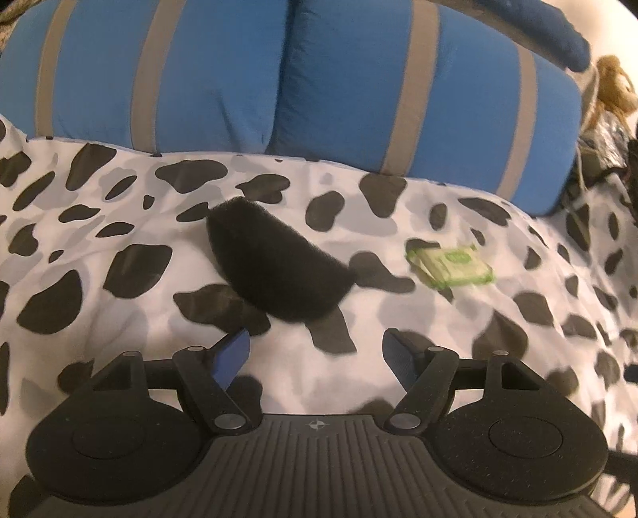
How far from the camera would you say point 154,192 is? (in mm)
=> 341 mm.
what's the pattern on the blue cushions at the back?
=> They have wide grey-beige stripes running across the blue.
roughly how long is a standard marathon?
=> A marathon is about 42.2 kilometres long.
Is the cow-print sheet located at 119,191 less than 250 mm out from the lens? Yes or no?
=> No.
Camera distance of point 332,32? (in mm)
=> 320 mm.
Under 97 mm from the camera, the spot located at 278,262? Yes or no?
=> No.
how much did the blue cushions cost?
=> The photo can't tell me what they cost.
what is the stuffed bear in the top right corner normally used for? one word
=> Play
